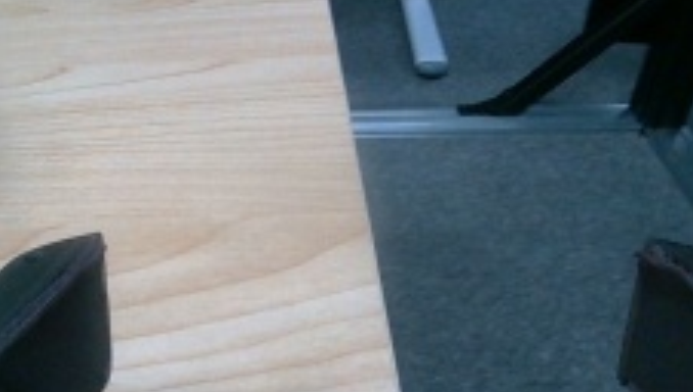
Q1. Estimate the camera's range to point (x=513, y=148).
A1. about 1.304 meters

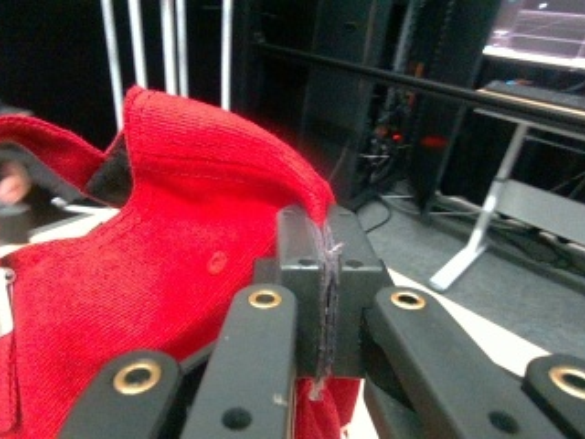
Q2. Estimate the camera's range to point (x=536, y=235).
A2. about 2.086 meters

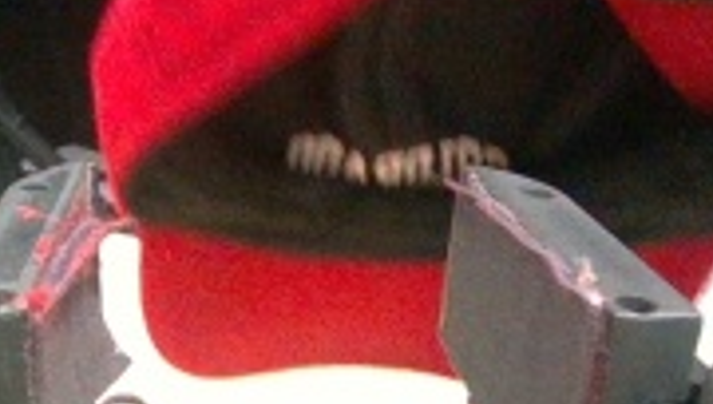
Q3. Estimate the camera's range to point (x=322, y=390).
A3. about 0.489 meters

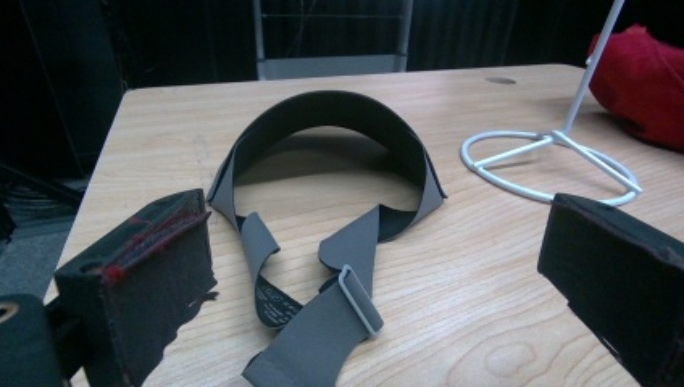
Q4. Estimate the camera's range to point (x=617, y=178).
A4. about 0.266 meters

